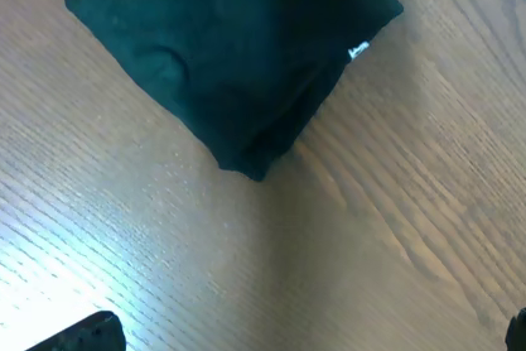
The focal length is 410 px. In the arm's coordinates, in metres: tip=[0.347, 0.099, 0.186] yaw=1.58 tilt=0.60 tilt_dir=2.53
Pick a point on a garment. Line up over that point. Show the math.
Garment: pixel (226, 46)
Where the gripper would land: (206, 240)
Gap right in the image ≈ 0.006 m
Gap up in the image ≈ 0.124 m
Image right, in the arm's axes = (cos(yaw), sin(yaw)) = (cos(1.58), sin(1.58)) = (-0.009, 1.000)
Image up, in the arm's axes = (-sin(yaw), cos(yaw)) = (-1.000, -0.009)
Move = gap right × image right + gap up × image up = 0.006 × (-0.009, 1.000) + 0.124 × (-1.000, -0.009) = (-0.124, 0.005) m
Target = tip + move = (0.347, 0.099) + (-0.124, 0.005) = (0.223, 0.104) m
Distance to move = √((-0.124)² + 0.005²) = 0.124 m
Lined up before the move (within 0.02 m)? 0.124 ≥ 0.02, so no
